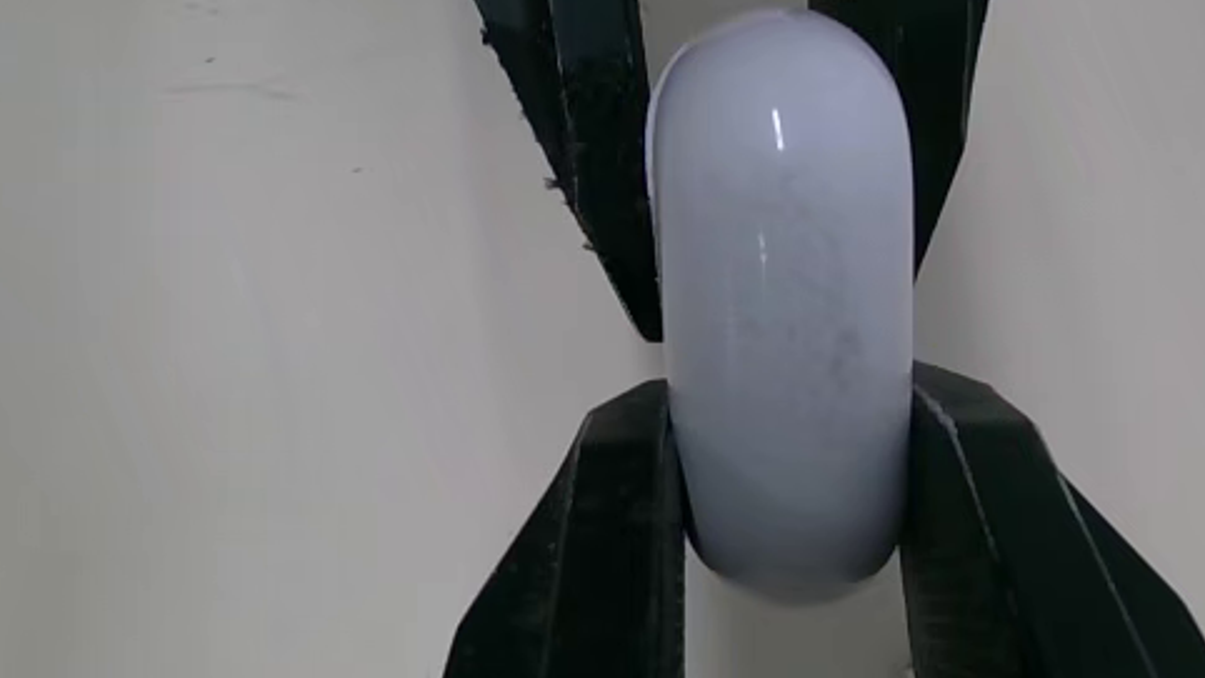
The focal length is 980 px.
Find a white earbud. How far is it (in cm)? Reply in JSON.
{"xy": [778, 133], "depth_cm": 7.4}
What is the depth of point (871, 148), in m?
0.076
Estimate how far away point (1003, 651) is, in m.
0.063
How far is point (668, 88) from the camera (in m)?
0.086
